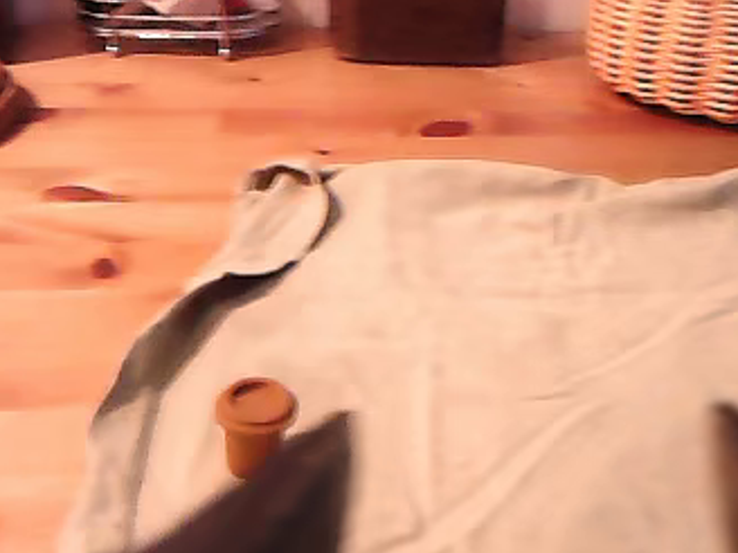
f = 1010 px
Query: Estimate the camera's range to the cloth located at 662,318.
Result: 49.6 centimeters
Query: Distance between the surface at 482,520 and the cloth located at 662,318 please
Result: 16.6 centimeters
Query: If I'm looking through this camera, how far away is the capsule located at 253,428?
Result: 39.2 centimeters
